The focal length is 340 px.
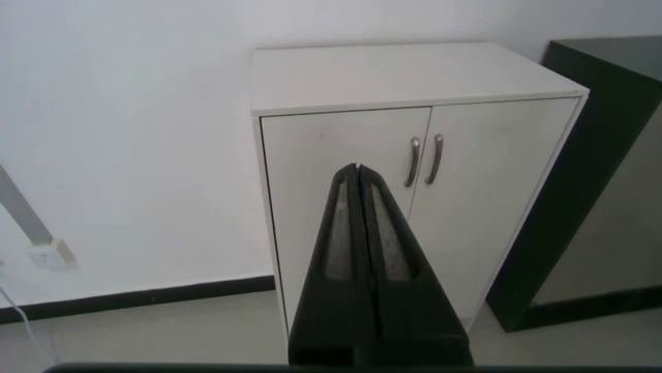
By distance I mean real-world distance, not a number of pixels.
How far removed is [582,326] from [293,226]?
114.9cm

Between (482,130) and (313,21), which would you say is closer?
(482,130)

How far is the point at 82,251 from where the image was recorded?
0.930 m

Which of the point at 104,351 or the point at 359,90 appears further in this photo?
the point at 104,351

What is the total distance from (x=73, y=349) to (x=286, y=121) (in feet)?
3.439

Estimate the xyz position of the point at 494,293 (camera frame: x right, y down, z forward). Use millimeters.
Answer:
(535, 331, 1090)

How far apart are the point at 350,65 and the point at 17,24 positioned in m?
0.594

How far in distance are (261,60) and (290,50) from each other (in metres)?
0.085

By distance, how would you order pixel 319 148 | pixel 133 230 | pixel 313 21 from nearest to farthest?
pixel 319 148 < pixel 313 21 < pixel 133 230

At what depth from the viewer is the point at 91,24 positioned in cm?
61.4

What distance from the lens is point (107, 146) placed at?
76.0 centimetres

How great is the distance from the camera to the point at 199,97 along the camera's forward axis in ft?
2.392

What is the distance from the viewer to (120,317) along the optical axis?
1069mm

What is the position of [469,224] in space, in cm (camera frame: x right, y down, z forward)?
(28.5, 6.7, 68.9)

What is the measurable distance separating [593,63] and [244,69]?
2.352ft

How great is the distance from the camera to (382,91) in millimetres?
508

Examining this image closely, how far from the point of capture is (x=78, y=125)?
720 mm

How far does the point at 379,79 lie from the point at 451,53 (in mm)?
228

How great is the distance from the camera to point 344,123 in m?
0.488

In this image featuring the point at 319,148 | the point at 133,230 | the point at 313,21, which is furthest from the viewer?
the point at 133,230

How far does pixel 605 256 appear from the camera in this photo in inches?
35.05

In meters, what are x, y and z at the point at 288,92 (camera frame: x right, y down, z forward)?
(-0.061, -0.145, 0.496)

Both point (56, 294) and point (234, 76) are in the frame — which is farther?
point (56, 294)
